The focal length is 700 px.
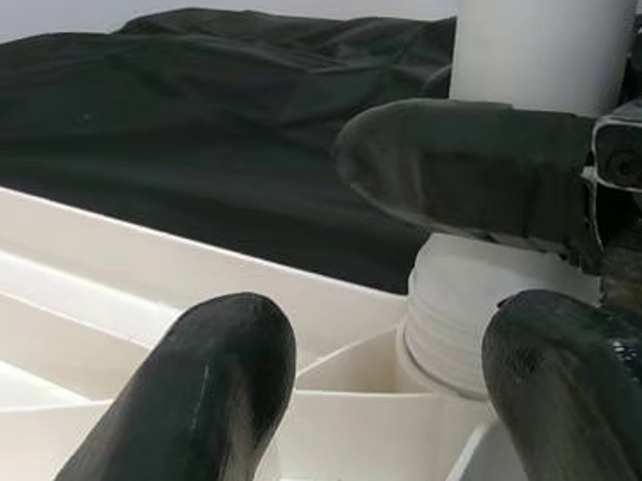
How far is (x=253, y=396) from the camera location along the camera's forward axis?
85 mm

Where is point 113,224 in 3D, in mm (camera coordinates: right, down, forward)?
(-76, -6, 254)

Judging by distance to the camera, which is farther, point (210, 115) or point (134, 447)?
point (210, 115)

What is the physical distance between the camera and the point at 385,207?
0.513 ft

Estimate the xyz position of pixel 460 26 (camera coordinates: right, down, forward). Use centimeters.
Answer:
(2.9, -4.5, 14.6)

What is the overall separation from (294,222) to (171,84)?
0.662ft

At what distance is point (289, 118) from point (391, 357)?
0.231 metres

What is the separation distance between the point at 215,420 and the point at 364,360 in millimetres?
155

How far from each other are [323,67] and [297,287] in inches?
11.34

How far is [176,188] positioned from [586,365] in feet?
0.984

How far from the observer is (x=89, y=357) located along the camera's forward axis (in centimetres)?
22.1

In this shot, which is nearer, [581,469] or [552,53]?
[581,469]

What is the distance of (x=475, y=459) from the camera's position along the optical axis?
0.175 meters

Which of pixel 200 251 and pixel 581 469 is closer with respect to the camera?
pixel 581 469

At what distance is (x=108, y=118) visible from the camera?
16.96 inches

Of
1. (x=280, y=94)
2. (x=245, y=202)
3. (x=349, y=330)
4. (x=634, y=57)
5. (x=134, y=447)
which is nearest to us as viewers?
(x=134, y=447)

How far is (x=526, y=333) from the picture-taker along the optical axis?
0.088 m

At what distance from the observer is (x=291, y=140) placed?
0.394 metres

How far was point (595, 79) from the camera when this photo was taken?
135 millimetres

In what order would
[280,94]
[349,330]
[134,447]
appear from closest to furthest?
1. [134,447]
2. [349,330]
3. [280,94]

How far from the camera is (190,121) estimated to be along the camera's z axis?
42.1 centimetres

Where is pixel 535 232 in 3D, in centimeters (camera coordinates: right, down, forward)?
(4.0, -0.1, 12.9)

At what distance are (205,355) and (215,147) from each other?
32.3 centimetres
